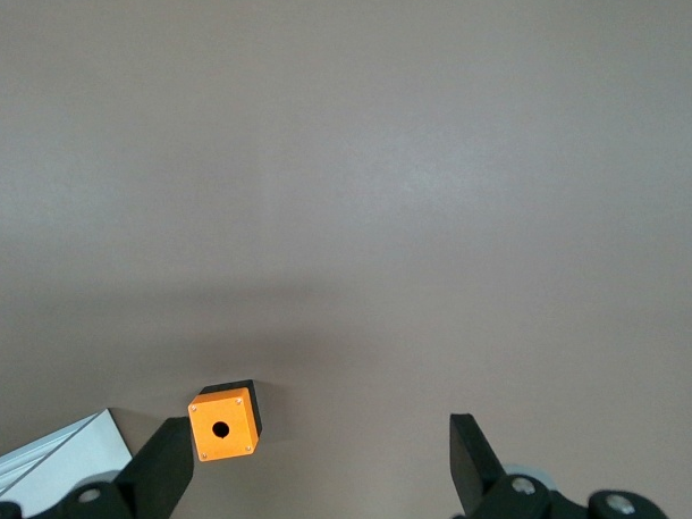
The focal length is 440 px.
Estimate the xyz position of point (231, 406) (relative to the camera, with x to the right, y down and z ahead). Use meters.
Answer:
(-0.145, 0.186, 0.557)

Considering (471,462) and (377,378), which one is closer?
(471,462)

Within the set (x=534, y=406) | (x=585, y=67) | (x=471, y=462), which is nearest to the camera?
(x=471, y=462)

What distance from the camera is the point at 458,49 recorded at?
0.58m

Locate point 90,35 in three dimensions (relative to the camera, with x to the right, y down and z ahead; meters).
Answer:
(-0.336, -0.294, 0.576)

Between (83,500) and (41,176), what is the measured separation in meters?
0.63

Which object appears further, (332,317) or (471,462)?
(332,317)

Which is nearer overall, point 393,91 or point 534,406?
point 393,91

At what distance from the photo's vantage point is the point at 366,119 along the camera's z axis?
58.6 centimetres

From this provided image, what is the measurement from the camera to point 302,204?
1.957ft

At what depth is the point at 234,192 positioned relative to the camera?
59.5 centimetres

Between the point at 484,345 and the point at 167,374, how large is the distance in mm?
449

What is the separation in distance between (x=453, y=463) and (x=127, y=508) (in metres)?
0.10

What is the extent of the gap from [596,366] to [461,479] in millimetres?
588

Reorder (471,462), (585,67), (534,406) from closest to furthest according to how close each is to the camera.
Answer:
(471,462) → (585,67) → (534,406)

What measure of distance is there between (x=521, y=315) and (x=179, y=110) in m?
0.54

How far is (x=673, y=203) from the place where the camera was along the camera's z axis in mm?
594

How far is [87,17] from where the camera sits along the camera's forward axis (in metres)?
0.57

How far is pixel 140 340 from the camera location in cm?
61.4

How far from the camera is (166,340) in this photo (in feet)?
2.01

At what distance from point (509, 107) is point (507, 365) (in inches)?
13.96

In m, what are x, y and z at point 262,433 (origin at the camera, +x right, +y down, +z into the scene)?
(-0.119, 0.249, 0.627)

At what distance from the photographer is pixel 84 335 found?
0.61m
